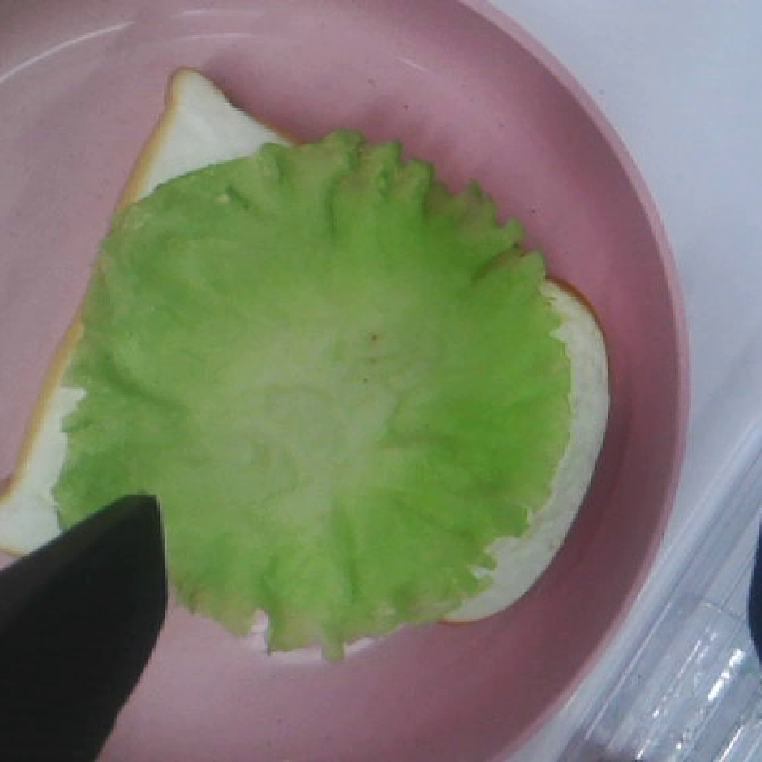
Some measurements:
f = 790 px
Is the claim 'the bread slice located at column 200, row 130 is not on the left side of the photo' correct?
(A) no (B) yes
A
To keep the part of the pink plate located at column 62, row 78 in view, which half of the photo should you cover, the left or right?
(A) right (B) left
A
